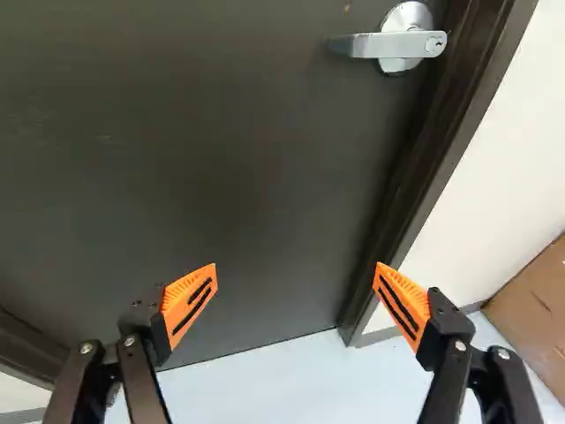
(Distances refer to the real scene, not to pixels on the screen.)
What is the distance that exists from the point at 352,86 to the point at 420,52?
0.10m

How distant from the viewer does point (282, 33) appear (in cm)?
26.9

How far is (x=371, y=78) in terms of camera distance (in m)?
0.33

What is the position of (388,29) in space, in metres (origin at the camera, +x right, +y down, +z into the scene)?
(0.136, -0.263, 0.284)

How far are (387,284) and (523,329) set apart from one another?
1.28m

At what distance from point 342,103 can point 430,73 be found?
5.82 inches

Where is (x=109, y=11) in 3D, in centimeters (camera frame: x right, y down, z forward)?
(-19.9, -23.1, 22.0)

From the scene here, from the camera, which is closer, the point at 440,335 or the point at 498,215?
the point at 440,335

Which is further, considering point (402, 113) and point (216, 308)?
point (216, 308)

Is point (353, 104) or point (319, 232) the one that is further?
point (319, 232)

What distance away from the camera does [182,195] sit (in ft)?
1.24

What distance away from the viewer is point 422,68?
33.3cm

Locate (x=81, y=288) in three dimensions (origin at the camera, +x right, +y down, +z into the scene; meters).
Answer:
(-0.482, 0.157, 0.478)

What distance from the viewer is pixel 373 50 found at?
24.6 cm

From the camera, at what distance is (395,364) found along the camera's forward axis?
2.937 ft

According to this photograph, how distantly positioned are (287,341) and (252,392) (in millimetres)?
230

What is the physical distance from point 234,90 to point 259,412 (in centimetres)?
101.1

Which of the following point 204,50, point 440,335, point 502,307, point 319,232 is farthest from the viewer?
point 502,307

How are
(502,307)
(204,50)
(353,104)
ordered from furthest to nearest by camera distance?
1. (502,307)
2. (353,104)
3. (204,50)

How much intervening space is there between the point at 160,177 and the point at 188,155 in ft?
0.20

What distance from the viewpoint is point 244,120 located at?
1.063ft

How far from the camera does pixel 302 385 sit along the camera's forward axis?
835 millimetres

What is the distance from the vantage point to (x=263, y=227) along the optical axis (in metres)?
0.47
